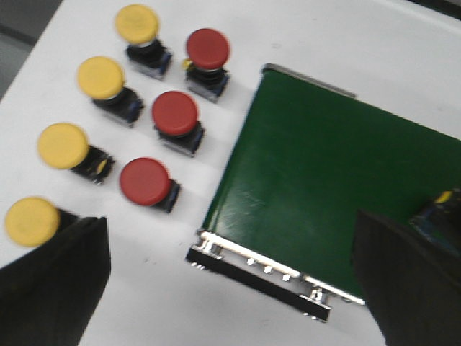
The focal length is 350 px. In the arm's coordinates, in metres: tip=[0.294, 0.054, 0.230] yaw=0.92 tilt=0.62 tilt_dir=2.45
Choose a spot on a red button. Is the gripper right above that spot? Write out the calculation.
Red button: pixel (145, 180)
Spot straight below the gripper: (217, 255)
Error right in the picture ≈ -0.056 m
Error up in the picture ≈ 0.053 m
Picture right, in the arm's axes = (cos(yaw), sin(yaw)) = (cos(0.92), sin(0.92)) = (0.606, 0.796)
Picture up, in the arm's axes = (-sin(yaw), cos(yaw)) = (-0.796, 0.606)
Move = error right · picture right + error up · picture up = -0.056 · (0.606, 0.796) + 0.053 · (-0.796, 0.606) = (-0.076, -0.012) m
Target = tip + move = (0.294, 0.054) + (-0.076, -0.012) = (0.218, 0.042) m
Distance to move = √((-0.076)² + (-0.012)²) = 0.077 m
Lined up (within 0.02 m)? 0.077 ≥ 0.02, so no
